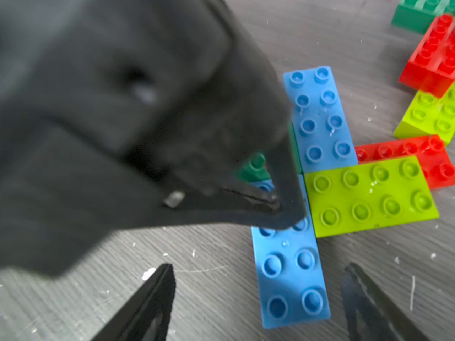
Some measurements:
A hand sweeping in sideways from the right side of the frame would come level with which one first, the blue brick at x=318, y=119 or the lime brick at x=432, y=116? The lime brick.
If a box is put right beside the blue brick at x=318, y=119 on its left-hand side in the picture, is it horizontally closer to the lime brick at x=432, y=116 than the blue brick at x=318, y=119 is? No.
